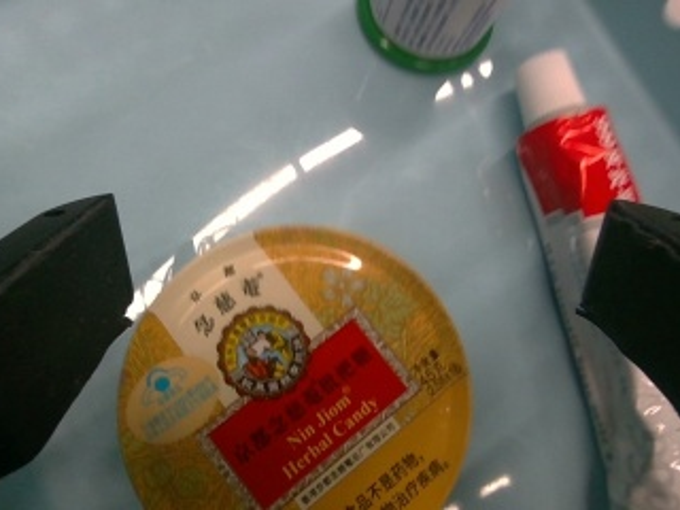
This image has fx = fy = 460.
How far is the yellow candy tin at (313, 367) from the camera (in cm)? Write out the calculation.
Physical size ≈ 6.8 cm
Edges: (126, 366), (466, 369)
Size in the image = √((466 − 126)² + (369 − 366)²) = 340 px
Distance = focal length × physical size ÷ size in the image = 460 × 6.8 ÷ 340 = 9.2 cm
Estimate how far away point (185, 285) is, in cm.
9.2
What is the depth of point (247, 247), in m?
0.09
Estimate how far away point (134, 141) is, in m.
0.12
